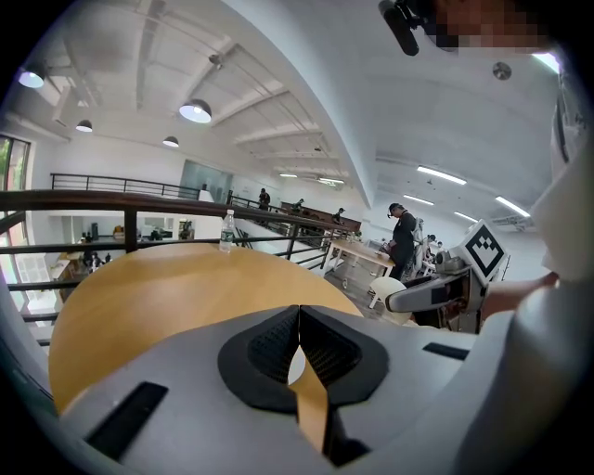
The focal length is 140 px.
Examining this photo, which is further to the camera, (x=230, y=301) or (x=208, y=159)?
(x=208, y=159)

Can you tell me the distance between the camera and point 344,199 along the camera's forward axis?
560.9cm

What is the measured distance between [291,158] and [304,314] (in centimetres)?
628.3

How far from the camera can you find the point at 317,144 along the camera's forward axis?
12.933 feet

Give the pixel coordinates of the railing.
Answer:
(112, 197)

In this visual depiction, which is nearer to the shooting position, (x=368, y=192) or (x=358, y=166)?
(x=358, y=166)

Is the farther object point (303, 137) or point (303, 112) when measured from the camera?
point (303, 137)

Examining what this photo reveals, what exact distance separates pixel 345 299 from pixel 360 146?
9.119ft

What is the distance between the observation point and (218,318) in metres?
0.314

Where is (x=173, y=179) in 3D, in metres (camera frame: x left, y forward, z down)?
(4.529, 3.912, -2.064)

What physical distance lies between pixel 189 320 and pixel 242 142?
251.51 inches

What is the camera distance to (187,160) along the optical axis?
406.7 cm

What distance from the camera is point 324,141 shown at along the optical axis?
12.141 ft

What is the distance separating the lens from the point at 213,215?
2.436 ft

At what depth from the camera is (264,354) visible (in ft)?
0.199

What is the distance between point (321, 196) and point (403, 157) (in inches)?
134.06

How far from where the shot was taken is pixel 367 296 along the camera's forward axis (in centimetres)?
219.8

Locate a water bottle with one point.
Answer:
(225, 232)

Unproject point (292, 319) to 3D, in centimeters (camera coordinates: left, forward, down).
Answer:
(0.3, 8.9, 5.8)
